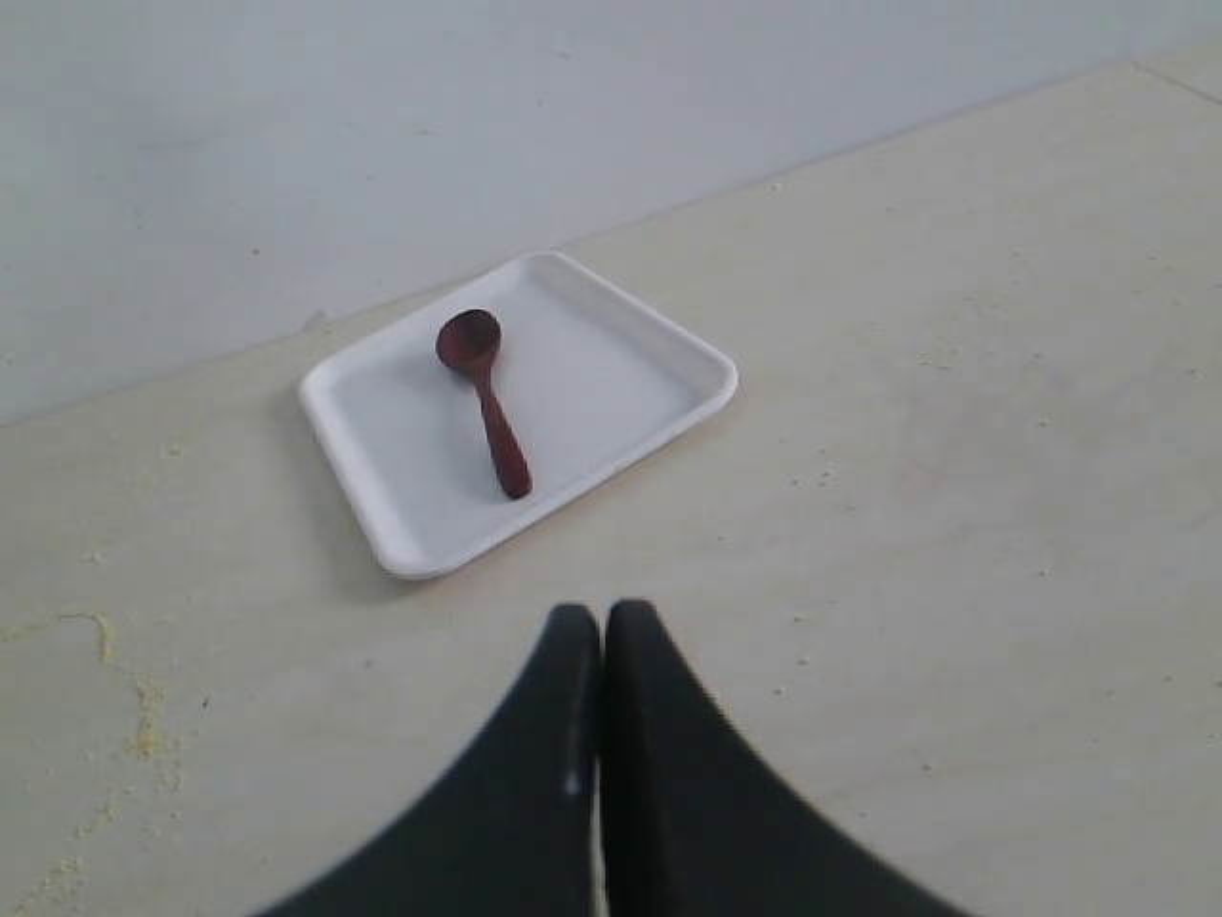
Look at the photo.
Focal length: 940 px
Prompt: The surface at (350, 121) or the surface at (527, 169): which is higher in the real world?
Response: It's the surface at (350, 121).

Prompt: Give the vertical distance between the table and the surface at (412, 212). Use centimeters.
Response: It's 6.0 cm up.

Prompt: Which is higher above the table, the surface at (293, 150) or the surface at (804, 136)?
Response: It's the surface at (293, 150).

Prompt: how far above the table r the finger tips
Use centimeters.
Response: The tips are 17.9 cm up.

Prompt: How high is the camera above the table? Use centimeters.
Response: It's 27.0 cm up.

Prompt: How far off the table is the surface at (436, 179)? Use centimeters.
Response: It's 7.7 cm up.

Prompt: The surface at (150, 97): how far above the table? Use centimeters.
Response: It's 18.2 cm up.

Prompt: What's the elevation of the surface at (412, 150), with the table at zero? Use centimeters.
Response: Its height is 10.0 cm.

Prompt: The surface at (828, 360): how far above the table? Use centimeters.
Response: It's 0.0 cm up.

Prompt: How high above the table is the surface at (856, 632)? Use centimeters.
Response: Its height is 0.0 cm.

